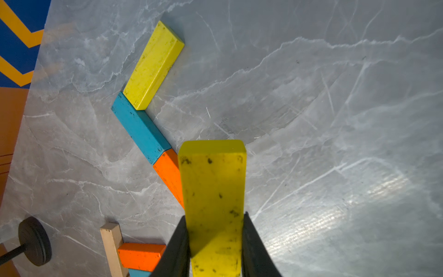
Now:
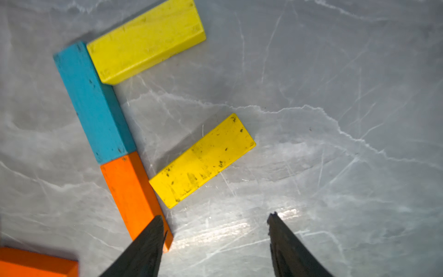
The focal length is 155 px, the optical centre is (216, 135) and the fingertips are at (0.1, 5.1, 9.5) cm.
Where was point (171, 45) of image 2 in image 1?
[162, 63]
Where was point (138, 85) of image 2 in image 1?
[158, 102]
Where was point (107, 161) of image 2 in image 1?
[155, 160]
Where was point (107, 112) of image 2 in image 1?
[144, 127]
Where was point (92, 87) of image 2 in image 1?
[133, 115]
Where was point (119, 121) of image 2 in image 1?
[153, 130]
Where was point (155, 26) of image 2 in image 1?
[150, 56]
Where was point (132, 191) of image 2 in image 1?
[175, 176]
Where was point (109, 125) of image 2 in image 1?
[148, 135]
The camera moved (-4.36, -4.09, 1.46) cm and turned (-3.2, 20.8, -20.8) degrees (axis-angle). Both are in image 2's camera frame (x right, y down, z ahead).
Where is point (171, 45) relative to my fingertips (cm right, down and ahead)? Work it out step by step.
Same point in image 1: (162, 63)
Lens distortion: small
Without the rotation = (162, 63) rotated by (3.2, -20.8, 20.8) degrees = (126, 8)
Disparity in x = 126 - 171 = -45 px
Pixels from centre = 126 - 216 = -90 px
Depth = (focal length × move right - pixels from centre × move ahead) / disparity = (155 × (-4.36) - (-90) × 1.46) / (-45) = (-675.8 - (-131.4)) / (-45) = -544.4 / (-45) = 12.1 cm
Right of the camera ≈ -3.6 cm
Down from the camera ≈ -6.5 cm
Offset = (right, down, depth) - fingertips = (-3.6, -6.5, 12.1) - (0.1, 5.1, 9.5) = (-3.7, -11.6, 2.6) cm
Between the fingers? no
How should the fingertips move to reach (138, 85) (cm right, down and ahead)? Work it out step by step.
Same point in image 1: (158, 102)
Lens distortion: small
Without the rotation = (158, 102) rotated by (3.2, -20.8, 20.8) degrees = (103, 49)
Disparity in y = 49 - 85 = -36 px
Pixels from centre = 49 - 135 = -86 px
Depth = (focal length × move down - pixels from centre × move ahead) / disparity = (155 × (-4.09) - (-86) × 1.46) / (-36) = (-633.95 - (-125.56)) / (-36) = -508.39 / (-36) = 14.1 cm
Right of the camera ≈ -7.1 cm
Down from the camera ≈ -4.2 cm
Offset = (right, down, depth) - fingertips = (-7.1, -4.2, 14.1) - (0.1, 5.1, 9.5) = (-7.2, -9.3, 4.6) cm
Between the fingers? no
